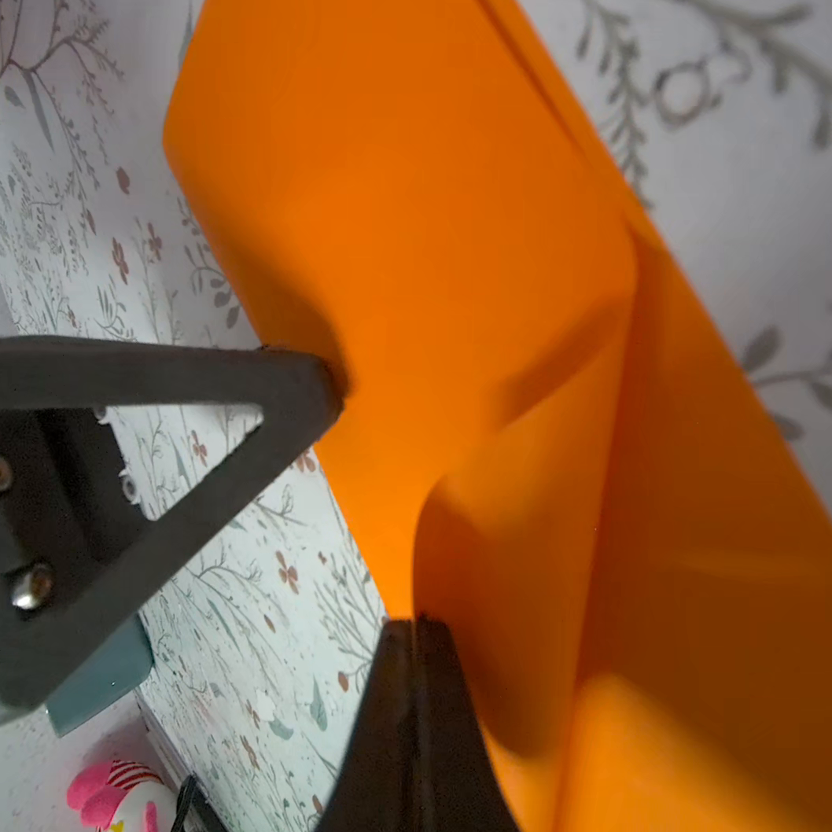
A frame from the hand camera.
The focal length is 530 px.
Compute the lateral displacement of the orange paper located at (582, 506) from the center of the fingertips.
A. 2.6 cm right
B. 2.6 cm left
A
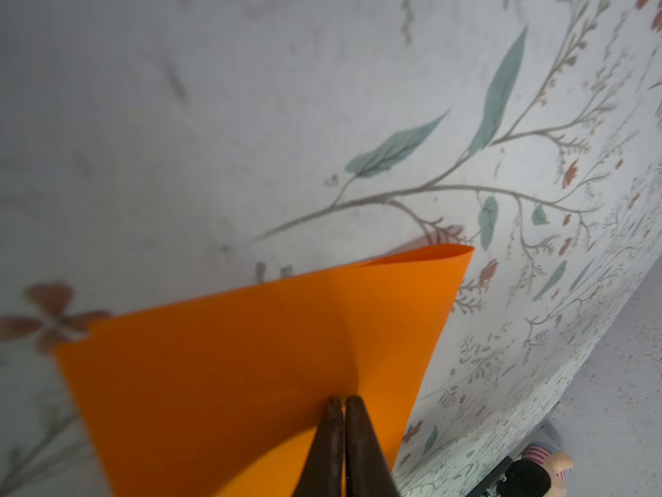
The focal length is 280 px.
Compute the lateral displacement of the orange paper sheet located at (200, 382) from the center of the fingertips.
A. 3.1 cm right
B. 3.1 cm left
B
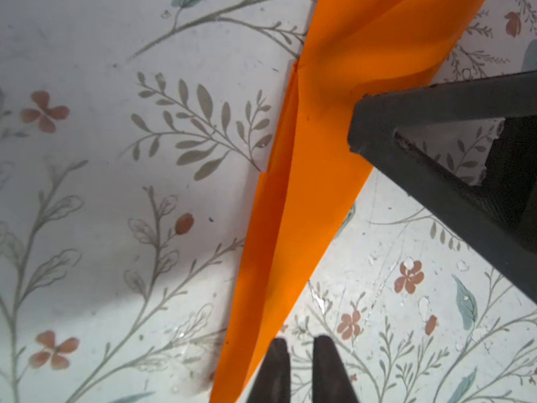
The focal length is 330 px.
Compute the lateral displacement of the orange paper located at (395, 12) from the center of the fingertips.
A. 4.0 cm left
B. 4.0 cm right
B
